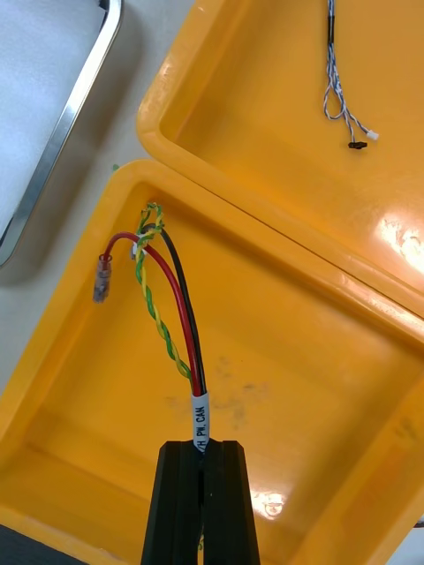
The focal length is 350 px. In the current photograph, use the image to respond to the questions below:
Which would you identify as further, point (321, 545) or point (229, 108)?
point (321, 545)

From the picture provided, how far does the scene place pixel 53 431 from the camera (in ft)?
1.083

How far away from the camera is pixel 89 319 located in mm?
312

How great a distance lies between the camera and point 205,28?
21.6cm

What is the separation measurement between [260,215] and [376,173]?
0.434 ft

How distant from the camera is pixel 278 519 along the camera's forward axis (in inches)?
13.89

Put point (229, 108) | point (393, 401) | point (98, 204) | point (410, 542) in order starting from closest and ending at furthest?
point (98, 204) < point (229, 108) < point (393, 401) < point (410, 542)

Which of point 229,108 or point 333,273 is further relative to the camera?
point 229,108

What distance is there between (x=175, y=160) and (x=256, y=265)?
4.75 inches

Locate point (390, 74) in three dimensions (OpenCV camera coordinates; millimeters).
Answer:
(152, -170, 282)

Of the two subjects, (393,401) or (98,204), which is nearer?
(98,204)

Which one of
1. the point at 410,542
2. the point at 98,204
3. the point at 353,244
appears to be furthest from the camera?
the point at 410,542

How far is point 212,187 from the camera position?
0.766ft

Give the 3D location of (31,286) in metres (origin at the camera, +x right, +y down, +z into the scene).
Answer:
(-0.154, 0.004, 0.309)

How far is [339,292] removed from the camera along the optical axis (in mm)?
248

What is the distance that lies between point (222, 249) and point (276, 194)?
66mm

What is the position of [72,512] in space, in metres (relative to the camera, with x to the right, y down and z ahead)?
(-0.114, 0.199, 0.298)

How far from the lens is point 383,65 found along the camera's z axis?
0.280 meters

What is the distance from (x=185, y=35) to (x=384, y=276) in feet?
0.682

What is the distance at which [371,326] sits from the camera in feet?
1.050

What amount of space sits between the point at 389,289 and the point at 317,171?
0.115 m

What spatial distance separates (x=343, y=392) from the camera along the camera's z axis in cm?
33.0

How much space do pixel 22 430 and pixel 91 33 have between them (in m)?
0.348
